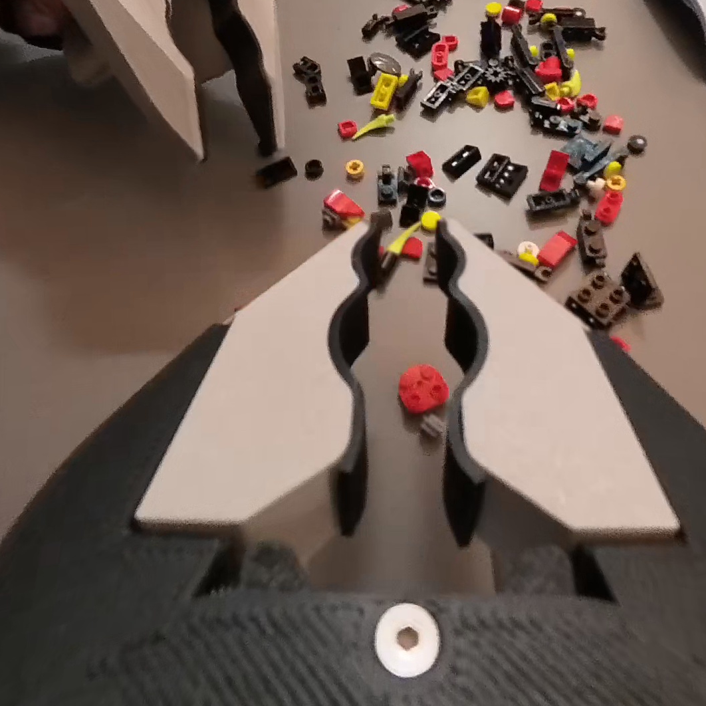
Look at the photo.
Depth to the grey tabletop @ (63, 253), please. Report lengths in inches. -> Approx. 9.1 in
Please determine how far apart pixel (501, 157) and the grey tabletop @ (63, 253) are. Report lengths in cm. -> Approx. 18.6 cm
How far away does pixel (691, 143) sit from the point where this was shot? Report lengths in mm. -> Approx. 206 mm
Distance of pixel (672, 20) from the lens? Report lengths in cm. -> Approx. 22.9 cm
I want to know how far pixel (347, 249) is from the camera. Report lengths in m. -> Approx. 0.114 m
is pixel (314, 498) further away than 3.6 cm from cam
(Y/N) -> Y
